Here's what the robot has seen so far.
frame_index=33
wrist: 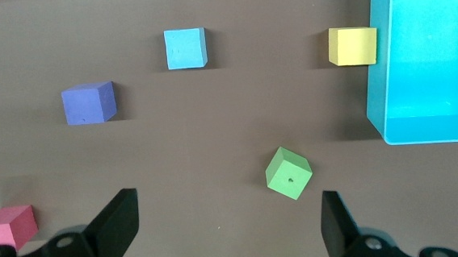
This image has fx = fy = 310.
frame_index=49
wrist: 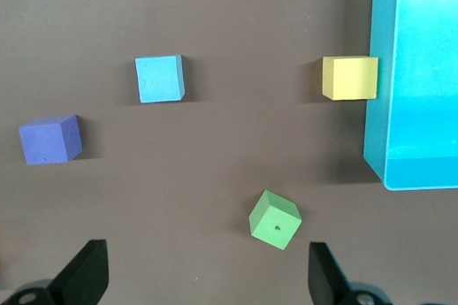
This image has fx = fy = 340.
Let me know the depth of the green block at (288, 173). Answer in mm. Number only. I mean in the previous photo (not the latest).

551

